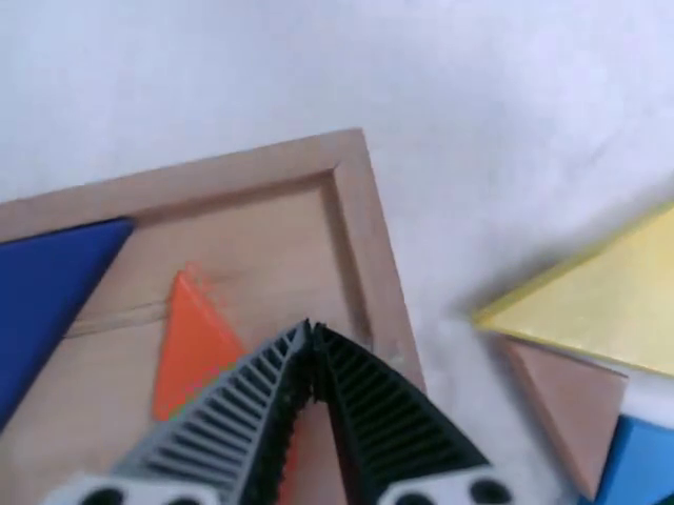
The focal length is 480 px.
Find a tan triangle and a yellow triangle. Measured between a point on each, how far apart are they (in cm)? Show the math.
Tan triangle: pixel (569, 404), depth ≈ 12.8 cm
Yellow triangle: pixel (606, 300), depth ≈ 12.6 cm
Difference in the image plane ≈ 2.9 cm
Depth difference = 12.8 - 12.6 = 0.2 cm
Total distance = √(difference in the image plane² + depth difference²) = √(2.9² + 0.2²) = 2.9 cm
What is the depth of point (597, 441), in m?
0.129
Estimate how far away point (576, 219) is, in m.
0.128
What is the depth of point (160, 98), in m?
0.117
